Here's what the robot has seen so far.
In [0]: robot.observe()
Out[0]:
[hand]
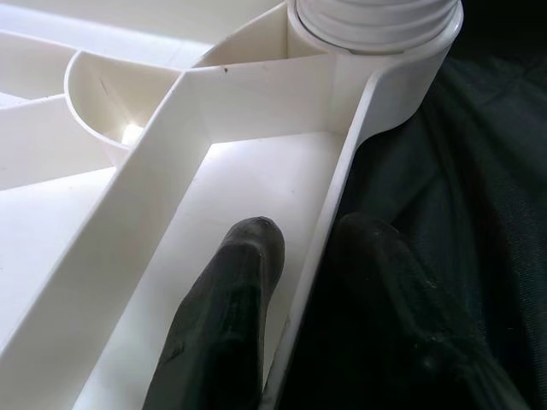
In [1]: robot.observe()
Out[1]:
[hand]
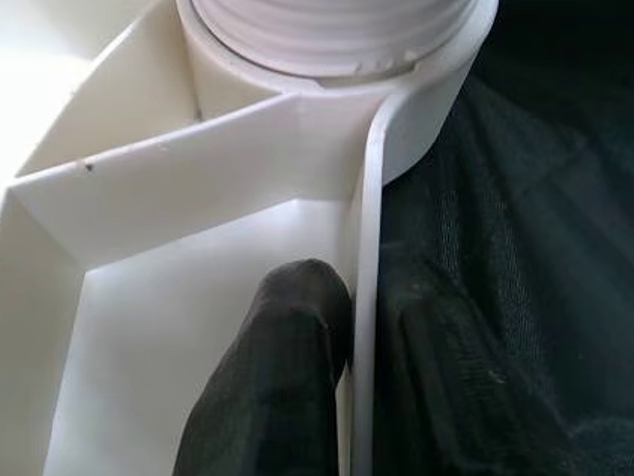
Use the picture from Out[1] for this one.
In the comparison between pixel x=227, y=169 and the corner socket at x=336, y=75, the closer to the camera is the corner socket at x=336, y=75.
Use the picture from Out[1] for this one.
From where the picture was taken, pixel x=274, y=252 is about 13.3 centimeters away.
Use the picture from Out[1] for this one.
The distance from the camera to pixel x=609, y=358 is 11.0 centimeters.
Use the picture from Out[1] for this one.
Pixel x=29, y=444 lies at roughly 11.1 centimeters from the camera.
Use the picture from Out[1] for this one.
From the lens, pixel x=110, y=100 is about 12.1 centimeters away.
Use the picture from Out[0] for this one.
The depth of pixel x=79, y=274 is 9.0 centimeters.
